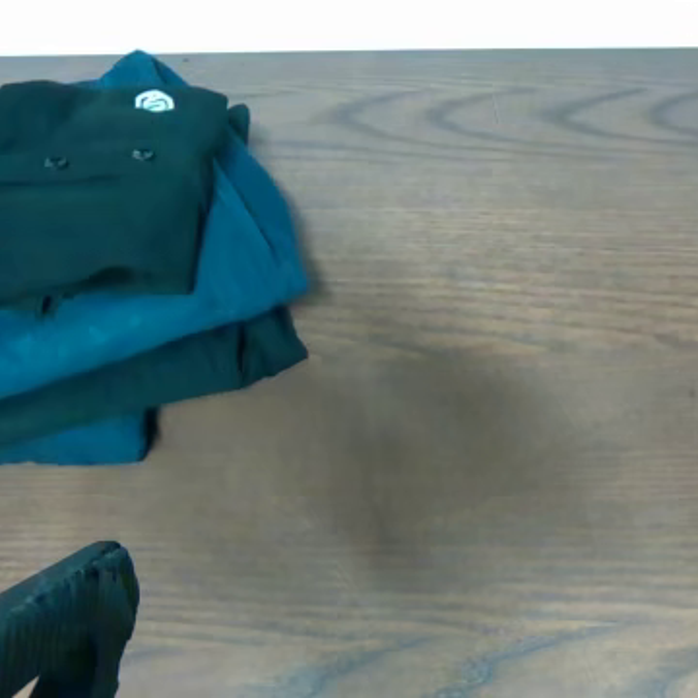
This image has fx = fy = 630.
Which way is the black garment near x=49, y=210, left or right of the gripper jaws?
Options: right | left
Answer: left
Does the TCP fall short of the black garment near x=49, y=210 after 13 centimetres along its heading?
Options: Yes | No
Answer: Yes
